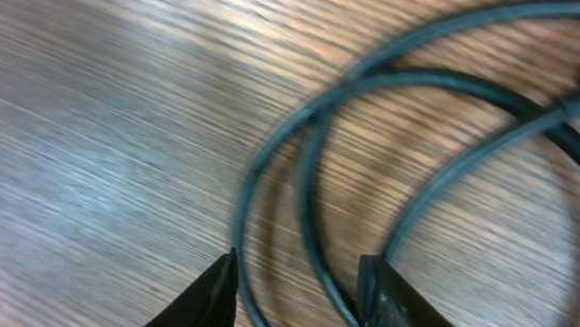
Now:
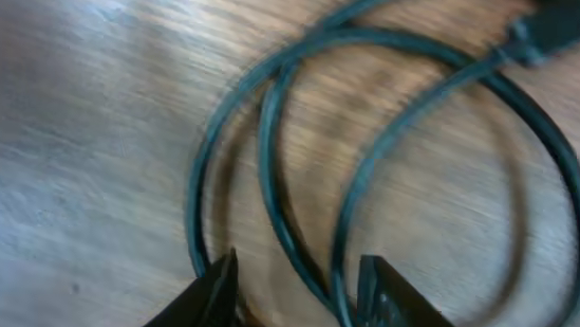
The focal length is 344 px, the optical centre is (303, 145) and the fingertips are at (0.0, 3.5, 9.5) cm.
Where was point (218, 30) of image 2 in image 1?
[286, 63]
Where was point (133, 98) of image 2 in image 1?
[202, 128]
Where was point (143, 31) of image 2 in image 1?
[213, 62]
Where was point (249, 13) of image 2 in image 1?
[319, 45]
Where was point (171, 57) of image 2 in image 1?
[239, 89]
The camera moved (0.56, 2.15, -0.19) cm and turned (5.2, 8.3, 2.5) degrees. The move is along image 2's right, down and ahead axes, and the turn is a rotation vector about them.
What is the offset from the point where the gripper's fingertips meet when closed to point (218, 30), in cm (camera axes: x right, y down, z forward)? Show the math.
In image 1: (286, 63)
Lens distortion: small
Corrected for the turn = (286, 63) rotated by (-5.2, -8.3, -2.5) degrees = (233, 96)
Shift in y = 96 - 30 = 66 px
Pixels from centre = 96 - 145 = -49 px
Depth = (focal length · move down - pixels from centre · move ahead) / shift = (344 · 2.15 - (-49) · (-0.19)) / 66 = (739.6 - 9.31) / 66 = 730.29 / 66 = 11.1 cm
Right of the camera = (x - centre x) · depth / focal length = (218 - 303) · 11.1 / 344 = -2.7 cm
Down from the camera = (y - centre y) · depth / focal length = (30 - 145) · 11.1 / 344 = -3.7 cm
From the fingertips = (right, down, depth) - fingertips = (-2.7, -3.7, 11.1) - (0.0, 3.5, 9.5) = (-2.7, -7.2, 1.6) cm
If I closed now, would that point be between the fingertips? no
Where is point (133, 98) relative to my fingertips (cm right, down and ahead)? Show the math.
In image 1: (202, 128)
Lens distortion: small
Corrected for the turn = (202, 128) rotated by (-5.2, -8.3, -2.5) degrees = (145, 165)
Shift in y = 165 - 98 = 67 px
Pixels from centre = 165 - 145 = 20 px
Depth = (focal length · move down - pixels from centre · move ahead) / shift = (344 · 2.15 - 20 · (-0.19)) / 67 = (739.6 - (-3.8)) / 67 = 743.4 / 67 = 11.1 cm
Right of the camera = (x - centre x) · depth / focal length = (133 - 303) · 11.1 / 344 = -5.5 cm
Down from the camera = (y - centre y) · depth / focal length = (98 - 145) · 11.1 / 344 = -1.5 cm
From the fingertips = (right, down, depth) - fingertips = (-5.5, -1.5, 11.1) - (0.0, 3.5, 9.5) = (-5.5, -5.0, 1.6) cm
If I closed now, would that point be between the fingertips? no
